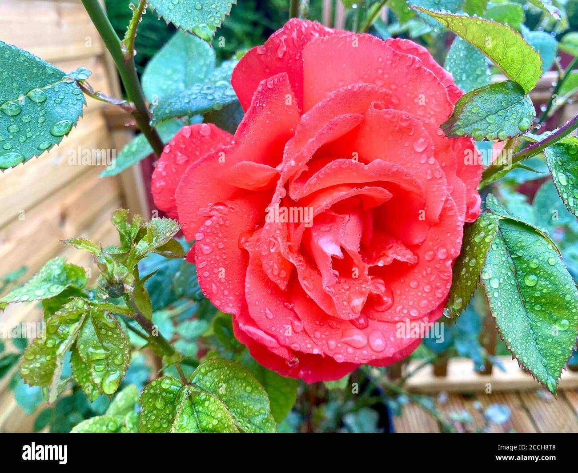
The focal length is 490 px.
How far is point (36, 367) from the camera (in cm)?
14.6
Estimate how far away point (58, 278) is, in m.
0.173
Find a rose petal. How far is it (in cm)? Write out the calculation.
Location: (240, 150)
Endpoints: (179, 220), (291, 92)
Apparent size = sqrt((291 - 179)**2 + (220 - 92)**2) = 170 px
Actual size ~ 4.8 cm
Distance = focal length * actual size / apparent size = 490 * 4.8 / 170 = 13.8 cm
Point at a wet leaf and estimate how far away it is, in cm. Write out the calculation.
Location: (496, 46)
Endpoints: (416, 7), (540, 75)
Apparent size = sqrt((540 - 416)**2 + (75 - 7)**2) = 141 px
Actual size ~ 4.1 cm
Distance = focal length * actual size / apparent size = 490 * 4.1 / 141 = 14.2 cm
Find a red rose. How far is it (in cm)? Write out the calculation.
Location: (337, 198)
Endpoints: (303, 378), (349, 34)
Apparent size = sqrt((349 - 303)**2 + (378 - 34)**2) = 347 px
Actual size ~ 10.0 cm
Distance = focal length * actual size / apparent size = 490 * 10.0 / 347 = 14.1 cm
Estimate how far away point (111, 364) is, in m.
0.146
